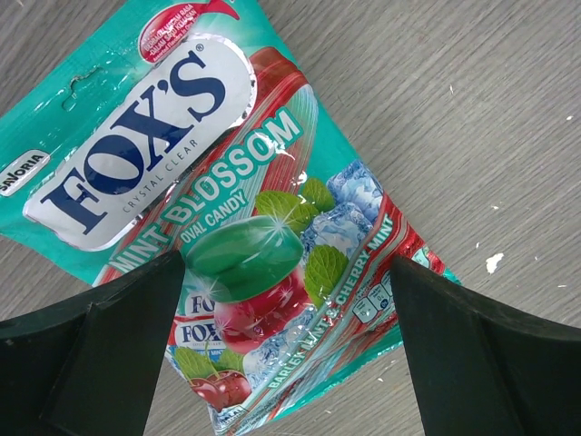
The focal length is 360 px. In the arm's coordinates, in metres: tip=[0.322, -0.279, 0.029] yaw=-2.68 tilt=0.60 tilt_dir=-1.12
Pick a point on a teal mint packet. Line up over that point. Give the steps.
Teal mint packet: at (228, 228)
Spot straight below the gripper: (285, 260)
Error right in the picture ≈ -0.020 m
Error up in the picture ≈ 0.018 m
Picture right, in the arm's axes = (cos(yaw), sin(yaw)) = (cos(-2.68), sin(-2.68)) = (-0.895, -0.445)
Picture up, in the arm's axes = (-sin(yaw), cos(yaw)) = (0.445, -0.895)
Move = error right × picture right + error up × picture up = -0.020 × (-0.895, -0.445) + 0.018 × (0.445, -0.895) = (0.026, -0.007) m
Target = tip + move = (0.322, -0.279) + (0.026, -0.007) = (0.348, -0.286) m
Distance to move = √(0.026² + (-0.007)²) = 0.027 m
Lined up already (within 0.02 m)? 0.027 ≥ 0.02, so no
